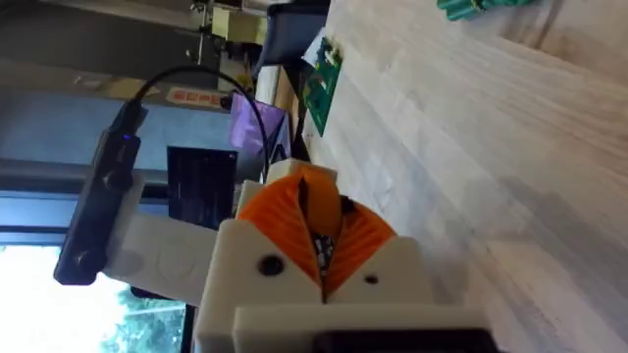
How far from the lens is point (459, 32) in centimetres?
32.7

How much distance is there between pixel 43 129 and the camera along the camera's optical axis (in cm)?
294.8

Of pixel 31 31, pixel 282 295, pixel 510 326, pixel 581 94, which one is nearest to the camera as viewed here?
pixel 282 295

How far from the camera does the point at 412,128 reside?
39.4 centimetres

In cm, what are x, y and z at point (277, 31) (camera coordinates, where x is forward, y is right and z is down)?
(129.2, -14.9, -50.2)

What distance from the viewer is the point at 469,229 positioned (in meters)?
0.29

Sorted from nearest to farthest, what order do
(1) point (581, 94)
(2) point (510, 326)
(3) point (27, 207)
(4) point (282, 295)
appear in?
(4) point (282, 295), (1) point (581, 94), (2) point (510, 326), (3) point (27, 207)

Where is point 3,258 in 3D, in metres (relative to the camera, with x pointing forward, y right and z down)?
(3.168, -2.780, 0.773)

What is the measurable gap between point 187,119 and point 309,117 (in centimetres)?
269.6

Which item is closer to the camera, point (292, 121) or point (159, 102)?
point (292, 121)

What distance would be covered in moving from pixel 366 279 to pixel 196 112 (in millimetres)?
3352

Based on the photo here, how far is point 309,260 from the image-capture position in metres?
0.15

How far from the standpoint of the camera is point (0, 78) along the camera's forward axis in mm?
2795

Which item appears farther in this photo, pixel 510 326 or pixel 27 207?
pixel 27 207

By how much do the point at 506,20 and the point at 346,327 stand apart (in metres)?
0.27

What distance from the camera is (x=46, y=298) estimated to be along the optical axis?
10.590 ft

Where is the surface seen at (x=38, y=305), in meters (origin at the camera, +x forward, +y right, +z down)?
(3.196, -2.492, 1.200)

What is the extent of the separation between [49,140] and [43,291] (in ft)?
4.55

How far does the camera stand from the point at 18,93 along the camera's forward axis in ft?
9.30

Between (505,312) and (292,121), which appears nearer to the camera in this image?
(505,312)

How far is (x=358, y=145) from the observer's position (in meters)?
0.54

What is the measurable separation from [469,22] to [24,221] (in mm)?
3170

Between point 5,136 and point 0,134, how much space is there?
3.5cm
